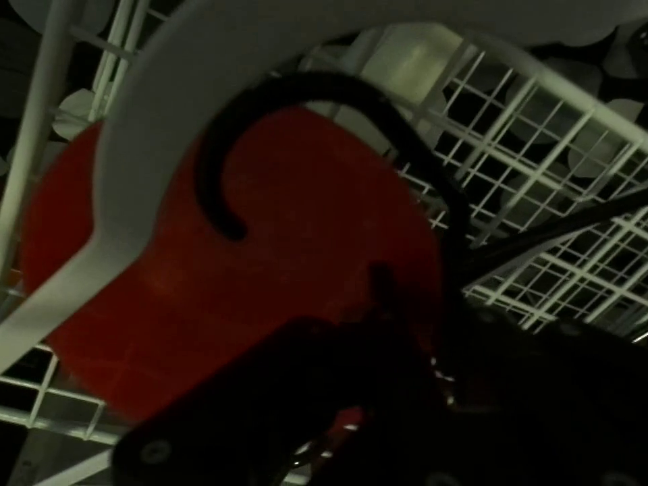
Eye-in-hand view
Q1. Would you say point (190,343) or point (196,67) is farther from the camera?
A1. I'd go with point (190,343).

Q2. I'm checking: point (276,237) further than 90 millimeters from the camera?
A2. Yes

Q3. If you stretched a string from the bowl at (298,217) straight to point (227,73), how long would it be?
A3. My estimate is 47 millimeters.

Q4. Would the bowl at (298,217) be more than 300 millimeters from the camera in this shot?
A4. No

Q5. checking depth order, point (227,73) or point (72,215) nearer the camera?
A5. Point (227,73) is closer.

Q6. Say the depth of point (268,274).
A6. That's 144 millimeters.

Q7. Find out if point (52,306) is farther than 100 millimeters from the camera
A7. Yes

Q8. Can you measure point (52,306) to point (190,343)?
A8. I get 40 millimeters.

